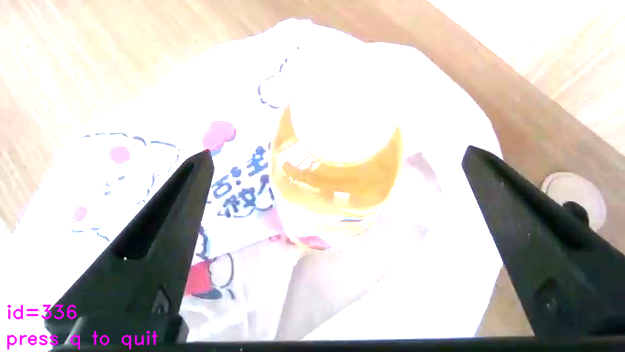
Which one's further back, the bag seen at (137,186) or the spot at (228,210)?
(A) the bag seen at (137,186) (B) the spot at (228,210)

B

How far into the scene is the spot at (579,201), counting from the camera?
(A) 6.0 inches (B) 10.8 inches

B

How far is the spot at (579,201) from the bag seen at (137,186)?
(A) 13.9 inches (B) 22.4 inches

A

